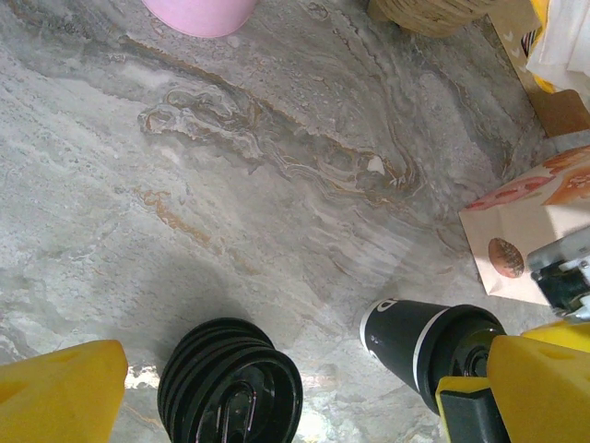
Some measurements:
The cup @ <415, 337> lies to the gripper's right.
